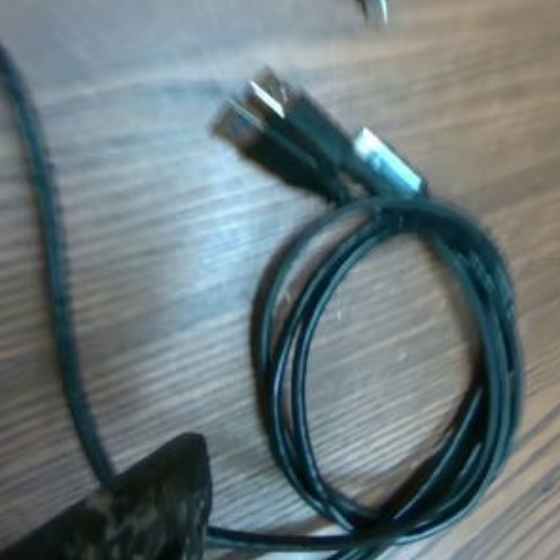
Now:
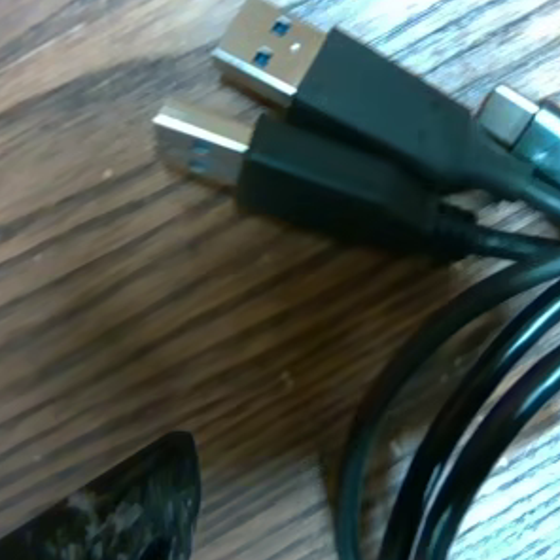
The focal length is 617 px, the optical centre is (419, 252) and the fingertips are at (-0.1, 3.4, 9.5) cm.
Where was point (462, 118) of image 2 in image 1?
[349, 143]
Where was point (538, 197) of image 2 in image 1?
[373, 184]
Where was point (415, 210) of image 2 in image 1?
[325, 174]
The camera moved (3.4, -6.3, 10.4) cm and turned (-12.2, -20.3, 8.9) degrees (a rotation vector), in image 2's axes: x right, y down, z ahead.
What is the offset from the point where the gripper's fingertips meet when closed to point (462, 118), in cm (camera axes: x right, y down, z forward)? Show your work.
Same point in image 1: (349, 143)
Lens distortion: small
Without the rotation = (349, 143) rotated by (12.2, 20.3, -8.9) degrees = (545, -9)
Shift in y = -9 - 118 = -127 px
Pixels from centre = -9 - 252 = -261 px
Depth = (focal length * move down - pixels from centre * move ahead) / shift = (617 * (-6.3) - (-261) * 10.4) / (-127) = (-3887.1 - (-2714.4)) / (-127) = -1172.7 / (-127) = 9.2 cm
Right of the camera = (x - centre x) * depth / focal length = (462 - 419) * 9.2 / 617 = 0.6 cm
Down from the camera = (y - centre y) * depth / focal length = (118 - 252) * 9.2 / 617 = -2.0 cm
Offset = (right, down, depth) - fingertips = (0.6, -2.0, 9.2) - (-0.1, 3.4, 9.5) = (0.7, -5.4, -0.3) cm
Between the fingers? no
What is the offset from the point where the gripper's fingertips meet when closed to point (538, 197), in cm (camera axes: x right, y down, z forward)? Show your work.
Same point in image 1: (373, 184)
Lens distortion: small
Without the rotation = (373, 184) rotated by (12.2, 20.3, -8.9) degrees = (577, 31)
Shift in y = 31 - 197 = -166 px
Pixels from centre = 31 - 252 = -221 px
Depth = (focal length * move down - pixels from centre * move ahead) / shift = (617 * (-6.3) - (-221) * 10.4) / (-166) = (-3887.1 - (-2298.4)) / (-166) = -1588.7 / (-166) = 9.6 cm
Right of the camera = (x - centre x) * depth / focal length = (538 - 419) * 9.6 / 617 = 1.9 cm
Down from the camera = (y - centre y) * depth / focal length = (197 - 252) * 9.6 / 617 = -0.9 cm
Offset = (right, down, depth) - fingertips = (1.9, -0.9, 9.6) - (-0.1, 3.4, 9.5) = (2.0, -4.3, 0.1) cm
Between the fingers? no
